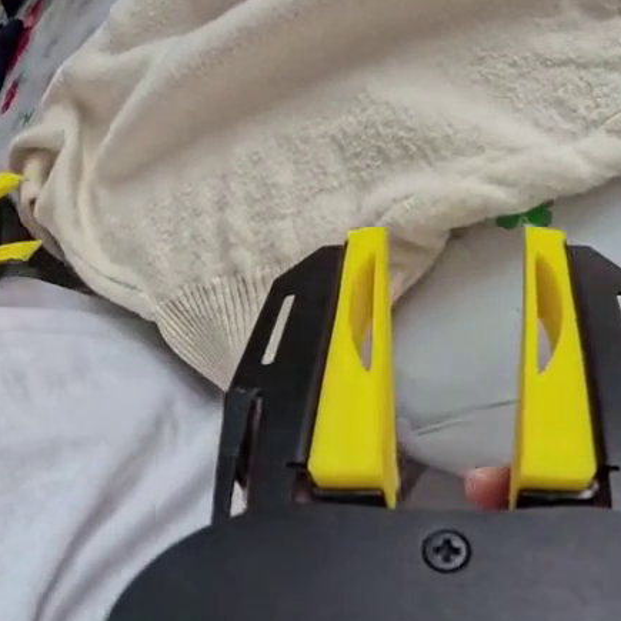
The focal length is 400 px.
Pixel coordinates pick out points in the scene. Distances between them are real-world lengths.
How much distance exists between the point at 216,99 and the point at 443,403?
368mm

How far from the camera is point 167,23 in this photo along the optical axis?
432 mm

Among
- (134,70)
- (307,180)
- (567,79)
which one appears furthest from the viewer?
(134,70)

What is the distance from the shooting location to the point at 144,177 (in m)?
0.451

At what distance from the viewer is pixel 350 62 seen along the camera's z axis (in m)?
0.304

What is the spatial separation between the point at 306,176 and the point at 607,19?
11.46 inches

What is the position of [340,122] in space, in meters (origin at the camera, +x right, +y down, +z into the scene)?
(0.019, -0.156, 0.312)

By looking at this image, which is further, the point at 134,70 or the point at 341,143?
the point at 134,70

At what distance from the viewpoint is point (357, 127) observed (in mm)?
300

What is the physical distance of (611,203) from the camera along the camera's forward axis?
0.222m

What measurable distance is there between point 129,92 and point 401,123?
41.9 cm

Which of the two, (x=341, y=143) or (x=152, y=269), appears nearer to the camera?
(x=341, y=143)

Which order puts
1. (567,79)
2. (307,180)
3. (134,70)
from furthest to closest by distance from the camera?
(134,70) > (307,180) > (567,79)

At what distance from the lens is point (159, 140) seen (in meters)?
0.440

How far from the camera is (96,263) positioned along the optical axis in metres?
0.510

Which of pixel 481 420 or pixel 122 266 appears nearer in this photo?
pixel 481 420

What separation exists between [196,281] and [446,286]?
243 mm

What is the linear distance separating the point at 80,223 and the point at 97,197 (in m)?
0.053

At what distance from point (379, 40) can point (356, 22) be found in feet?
0.088

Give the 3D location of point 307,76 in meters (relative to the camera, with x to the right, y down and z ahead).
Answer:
(-0.013, -0.209, 0.328)

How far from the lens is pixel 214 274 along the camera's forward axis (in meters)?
0.385

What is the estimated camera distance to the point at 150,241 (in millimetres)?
440

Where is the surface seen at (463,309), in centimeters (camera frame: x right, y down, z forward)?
(11.2, 0.1, 28.1)
